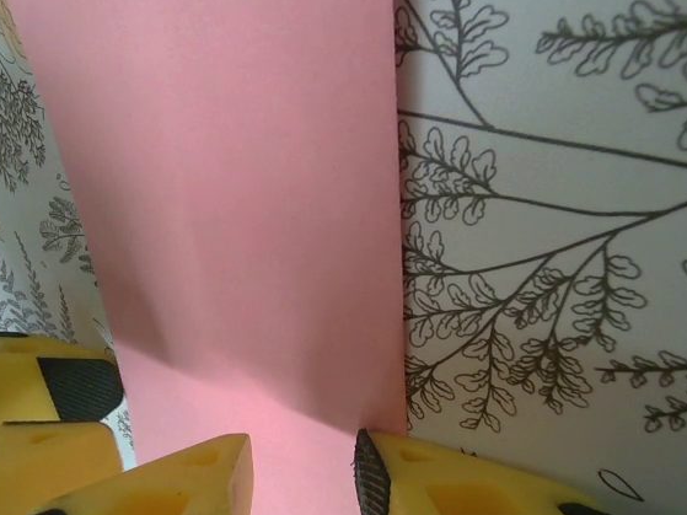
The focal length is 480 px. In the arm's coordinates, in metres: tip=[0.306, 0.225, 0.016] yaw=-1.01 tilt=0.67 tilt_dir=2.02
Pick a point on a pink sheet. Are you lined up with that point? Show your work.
Pink sheet: at (220, 105)
Going straight down, the gripper lands at: (327, 437)
Gap right in the image ~ -0.022 m
Gap up in the image ~ 0.063 m
Image right, in the arm's axes = (cos(yaw), sin(yaw)) = (cos(-1.01), sin(-1.01)) = (0.532, -0.847)
Image up, in the arm's axes = (-sin(yaw), cos(yaw)) = (0.847, 0.532)
Move = gap right * image right + gap up * image up = -0.022 * (0.532, -0.847) + 0.063 * (0.847, 0.532) = (0.042, 0.052) m
Target = tip + move = (0.306, 0.225) + (0.042, 0.052) = (0.348, 0.277) m
Distance to move = sqrt(0.042**2 + 0.052**2) = 0.067 m
Lined up (within 0.02 m)? 0.067 >= 0.02, so no
